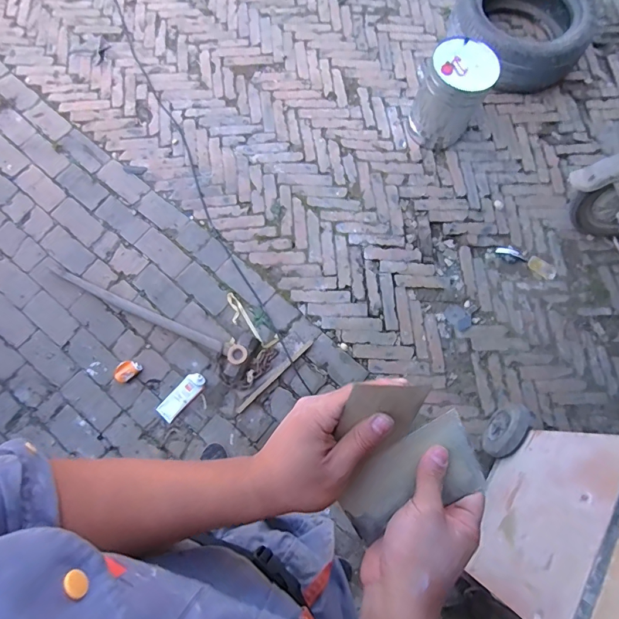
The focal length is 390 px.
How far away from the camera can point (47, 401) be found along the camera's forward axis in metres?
1.380

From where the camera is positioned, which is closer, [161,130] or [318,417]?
[318,417]

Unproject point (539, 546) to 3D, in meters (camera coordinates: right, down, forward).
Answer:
(0.540, 0.555, 0.921)

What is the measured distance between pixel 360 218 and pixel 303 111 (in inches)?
21.86

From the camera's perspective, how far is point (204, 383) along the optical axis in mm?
1389

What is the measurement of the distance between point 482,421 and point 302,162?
47.63 inches

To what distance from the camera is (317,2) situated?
71.79 inches

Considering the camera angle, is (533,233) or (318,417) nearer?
(318,417)

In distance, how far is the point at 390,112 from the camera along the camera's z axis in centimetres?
166.4

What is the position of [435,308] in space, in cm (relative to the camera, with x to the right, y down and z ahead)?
(48.4, -0.6, 150.4)

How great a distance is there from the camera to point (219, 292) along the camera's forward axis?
4.881ft

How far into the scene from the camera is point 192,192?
1.590 m

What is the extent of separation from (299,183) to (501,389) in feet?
3.607

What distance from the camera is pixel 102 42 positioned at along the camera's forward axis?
173.8 centimetres

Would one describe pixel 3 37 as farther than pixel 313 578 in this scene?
Yes

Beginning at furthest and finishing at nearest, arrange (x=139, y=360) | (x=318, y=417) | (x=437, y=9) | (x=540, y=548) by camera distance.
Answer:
(x=437, y=9), (x=139, y=360), (x=540, y=548), (x=318, y=417)

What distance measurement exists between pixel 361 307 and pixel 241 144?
33.50 inches

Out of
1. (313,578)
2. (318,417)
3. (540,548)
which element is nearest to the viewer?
(318,417)

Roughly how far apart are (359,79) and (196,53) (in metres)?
0.733

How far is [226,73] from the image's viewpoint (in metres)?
1.731

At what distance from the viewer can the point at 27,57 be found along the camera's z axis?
5.637 ft

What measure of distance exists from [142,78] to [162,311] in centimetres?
105.2

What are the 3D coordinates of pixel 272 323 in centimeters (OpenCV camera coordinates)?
(-13.5, 5.3, 144.2)
